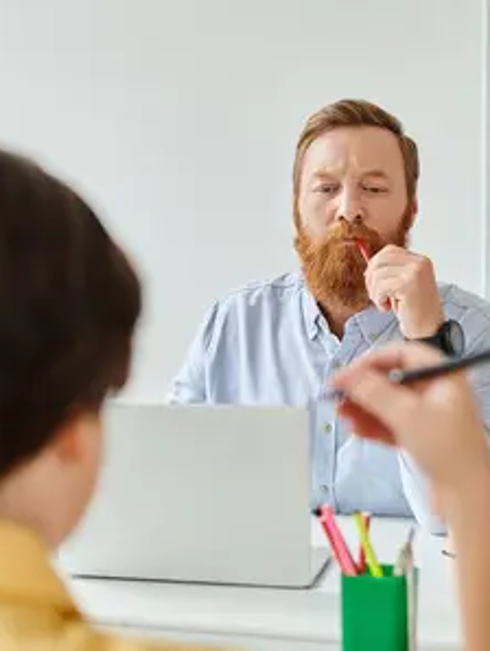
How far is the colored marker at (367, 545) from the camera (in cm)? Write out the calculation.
Edges: (360, 512), (376, 576)
True size across the view ≈ 6.8 cm
Size in the image = sqrt((376 - 360)^2 + (576 - 512)^2) = 66 px
Focal length ≈ 1350 px
Depth = focal length * true size / size in the image = 1350 * 6.8 / 66 = 139.1 cm
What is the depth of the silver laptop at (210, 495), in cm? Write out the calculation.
Edges: (59, 554), (327, 554)
True size across the view ≈ 34.7 cm
Size in the image = 327 - 59 = 268 px
Depth = focal length * true size / size in the image = 1350 * 34.7 / 268 = 174.8 cm
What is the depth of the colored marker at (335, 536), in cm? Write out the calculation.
Edges: (321, 507), (352, 575)
True size across the view ≈ 8.0 cm
Size in the image = sqrt((352 - 321)^2 + (575 - 507)^2) = 75 px
Depth = focal length * true size / size in the image = 1350 * 8.0 / 75 = 144.0 cm
